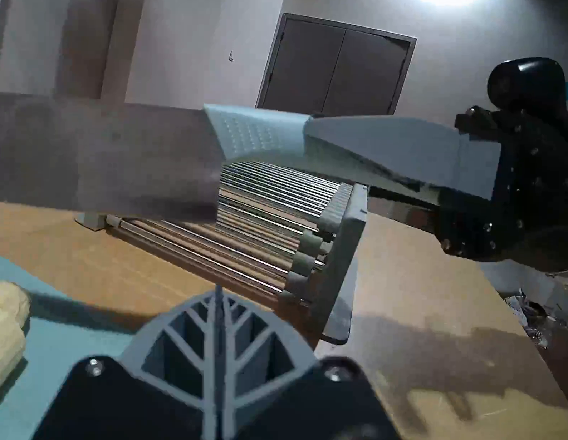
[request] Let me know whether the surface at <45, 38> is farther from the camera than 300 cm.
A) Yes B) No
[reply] B
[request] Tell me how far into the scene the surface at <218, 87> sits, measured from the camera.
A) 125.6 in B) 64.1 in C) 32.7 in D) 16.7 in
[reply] A
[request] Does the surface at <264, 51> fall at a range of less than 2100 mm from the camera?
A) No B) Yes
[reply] A
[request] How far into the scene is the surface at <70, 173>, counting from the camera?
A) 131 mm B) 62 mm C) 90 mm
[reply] A
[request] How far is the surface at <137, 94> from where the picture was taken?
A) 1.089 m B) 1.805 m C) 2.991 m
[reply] B
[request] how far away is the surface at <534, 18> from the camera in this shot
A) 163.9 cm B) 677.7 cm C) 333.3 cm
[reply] C
